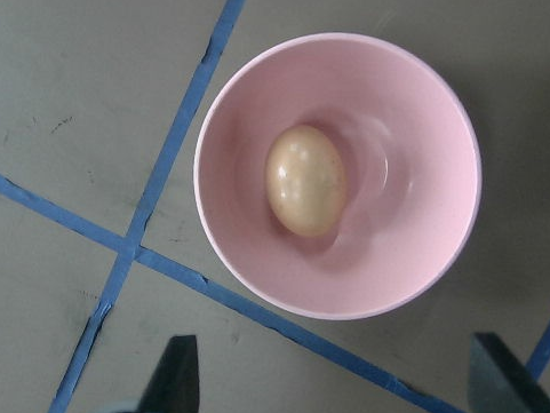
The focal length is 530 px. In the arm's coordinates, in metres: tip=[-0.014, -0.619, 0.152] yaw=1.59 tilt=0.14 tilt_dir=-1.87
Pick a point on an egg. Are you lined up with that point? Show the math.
Egg: at (305, 184)
Spot straight below the gripper: (343, 254)
Gap right in the image ≈ -0.018 m
Gap up in the image ≈ 0.039 m
Image right, in the arm's axes = (cos(yaw), sin(yaw)) = (cos(1.59), sin(1.59)) = (-0.019, 1.000)
Image up, in the arm's axes = (-sin(yaw), cos(yaw)) = (-1.000, -0.019)
Move = gap right × image right + gap up × image up = -0.018 × (-0.019, 1.000) + 0.039 × (-1.000, -0.019) = (-0.039, -0.019) m
Goal = tip + move = (-0.014, -0.619) + (-0.039, -0.019) = (-0.053, -0.638) m
Distance to move = √((-0.039)² + (-0.019)²) = 0.043 m
Lined up (within 0.02 m)? 0.043 ≥ 0.02, so no
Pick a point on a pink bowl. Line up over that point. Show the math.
Pink bowl: at (397, 125)
Spot straight below the gripper: (343, 254)
Gap right in the image ≈ 0.028 m
Gap up in the image ≈ 0.069 m
Image right, in the arm's axes = (cos(yaw), sin(yaw)) = (cos(1.59), sin(1.59)) = (-0.019, 1.000)
Image up, in the arm's axes = (-sin(yaw), cos(yaw)) = (-1.000, -0.019)
Move = gap right × image right + gap up × image up = 0.028 × (-0.019, 1.000) + 0.069 × (-1.000, -0.019) = (-0.070, 0.027) m
Goal = tip + move = (-0.014, -0.619) + (-0.070, 0.027) = (-0.084, -0.592) m
Distance to move = √((-0.070)² + 0.027²) = 0.075 m
Lined up before the move (within 0.02 m)? 0.075 ≥ 0.02, so no
